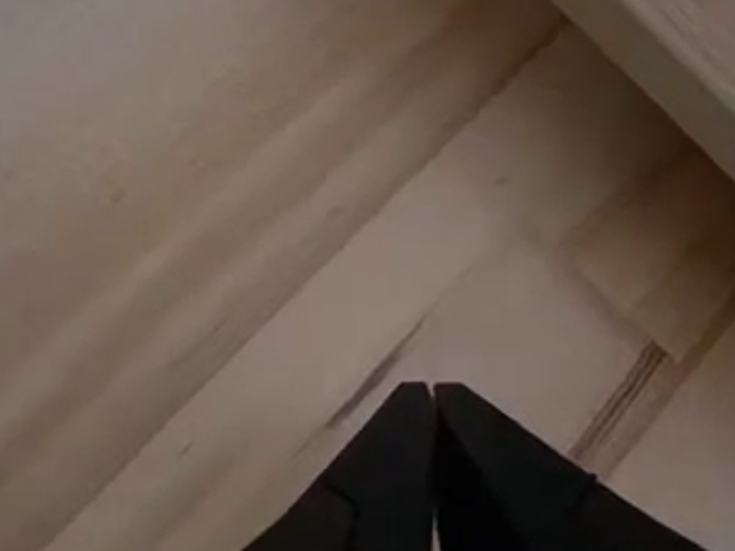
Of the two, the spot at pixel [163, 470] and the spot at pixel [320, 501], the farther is the spot at pixel [163, 470].
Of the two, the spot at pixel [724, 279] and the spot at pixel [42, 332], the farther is the spot at pixel [724, 279].
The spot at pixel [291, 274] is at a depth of 14.9 cm.
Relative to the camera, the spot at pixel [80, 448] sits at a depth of 13.4 cm.
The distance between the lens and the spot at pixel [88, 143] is 14.7 cm.
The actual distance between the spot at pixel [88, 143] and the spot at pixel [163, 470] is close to 6.2 cm.
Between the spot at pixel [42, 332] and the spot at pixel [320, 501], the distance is 8.8 cm.
